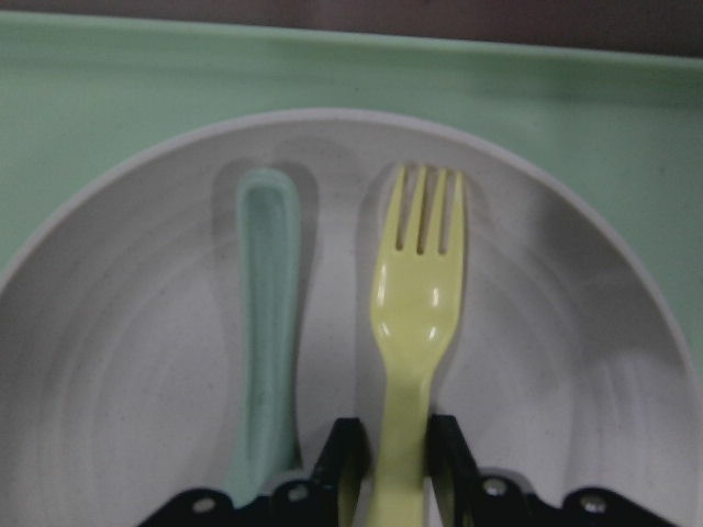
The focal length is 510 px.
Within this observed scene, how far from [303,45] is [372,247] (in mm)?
61

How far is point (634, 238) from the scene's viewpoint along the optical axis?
0.15 metres

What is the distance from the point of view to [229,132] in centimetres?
12.2

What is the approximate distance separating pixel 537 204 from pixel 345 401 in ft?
0.26

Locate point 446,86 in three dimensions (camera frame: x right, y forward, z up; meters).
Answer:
(0.027, 0.149, 0.052)

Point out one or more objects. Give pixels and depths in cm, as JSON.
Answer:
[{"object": "spoon", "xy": [268, 318], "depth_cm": 14.6}, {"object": "plate", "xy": [549, 329], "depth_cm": 14.9}]

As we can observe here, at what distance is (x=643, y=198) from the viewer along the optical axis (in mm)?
154

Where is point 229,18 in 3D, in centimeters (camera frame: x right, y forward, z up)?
(-3.6, 14.6, 7.1)

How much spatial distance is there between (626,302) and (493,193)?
4.6cm

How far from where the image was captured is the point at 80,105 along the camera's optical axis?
0.478ft

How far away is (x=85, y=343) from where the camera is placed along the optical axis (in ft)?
0.47

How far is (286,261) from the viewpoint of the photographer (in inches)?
5.70

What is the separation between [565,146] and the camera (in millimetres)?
152

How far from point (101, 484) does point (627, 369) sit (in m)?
0.16

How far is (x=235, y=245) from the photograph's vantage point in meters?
0.14
